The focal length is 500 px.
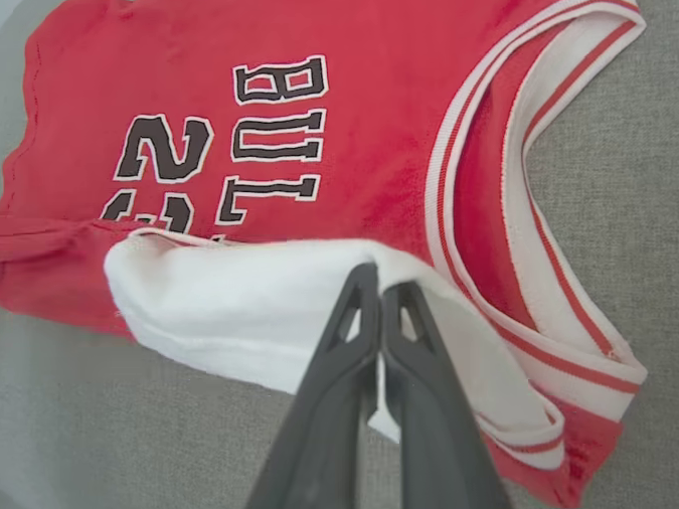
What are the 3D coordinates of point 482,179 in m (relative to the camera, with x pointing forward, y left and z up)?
(0.173, -0.051, 0.027)

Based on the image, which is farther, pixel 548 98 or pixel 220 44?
pixel 220 44

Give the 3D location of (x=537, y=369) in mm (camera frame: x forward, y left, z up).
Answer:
(150, -62, -36)

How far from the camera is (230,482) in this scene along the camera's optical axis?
0.229 meters

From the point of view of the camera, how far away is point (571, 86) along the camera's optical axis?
0.169m

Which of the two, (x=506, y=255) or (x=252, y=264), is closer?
(x=252, y=264)

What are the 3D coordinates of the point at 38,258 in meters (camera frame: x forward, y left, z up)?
(0.297, 0.168, -0.001)

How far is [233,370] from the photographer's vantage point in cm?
14.6

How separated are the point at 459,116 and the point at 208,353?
12.3cm

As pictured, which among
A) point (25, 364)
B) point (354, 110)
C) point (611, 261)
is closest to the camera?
point (611, 261)

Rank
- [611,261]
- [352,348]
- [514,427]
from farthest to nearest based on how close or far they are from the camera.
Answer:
[611,261] → [514,427] → [352,348]

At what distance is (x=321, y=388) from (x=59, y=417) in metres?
0.298

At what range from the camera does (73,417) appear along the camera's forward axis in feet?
0.995

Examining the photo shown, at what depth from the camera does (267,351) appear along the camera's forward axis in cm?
13.5

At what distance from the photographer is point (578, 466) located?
14.2 centimetres

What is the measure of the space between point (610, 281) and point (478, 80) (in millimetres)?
90

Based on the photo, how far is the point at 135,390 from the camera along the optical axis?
0.275m

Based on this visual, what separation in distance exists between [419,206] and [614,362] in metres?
0.087

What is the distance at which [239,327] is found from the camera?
5.35 inches

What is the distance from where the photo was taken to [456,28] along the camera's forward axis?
0.201 meters

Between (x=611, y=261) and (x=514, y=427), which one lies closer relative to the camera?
(x=514, y=427)

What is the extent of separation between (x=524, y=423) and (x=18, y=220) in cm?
30.4

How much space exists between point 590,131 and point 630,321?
68 mm
